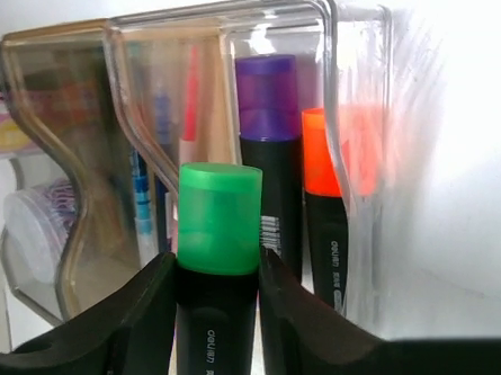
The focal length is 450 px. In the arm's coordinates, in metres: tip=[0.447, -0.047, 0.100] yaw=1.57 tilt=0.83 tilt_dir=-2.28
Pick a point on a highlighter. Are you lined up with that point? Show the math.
Highlighter: at (221, 195)
Spot straight below the gripper: (218, 258)
Error right in the picture ≈ 0.008 m
Error up in the picture ≈ 0.027 m
Picture right, in the arm's axes = (cos(yaw), sin(yaw)) = (cos(1.57), sin(1.57)) = (0.001, 1.000)
Picture up, in the arm's axes = (-sin(yaw), cos(yaw)) = (-1.000, 0.001)
Move = error right × picture right + error up × picture up = 0.008 × (0.001, 1.000) + 0.027 × (-1.000, 0.001) = (-0.027, 0.008) m
Target = tip + move = (0.447, -0.047) + (-0.027, 0.008) = (0.420, -0.039) m
Distance to move = √((-0.027)² + 0.008²) = 0.028 m
Lined up (within 0.02 m)? 0.028 ≥ 0.02, so no
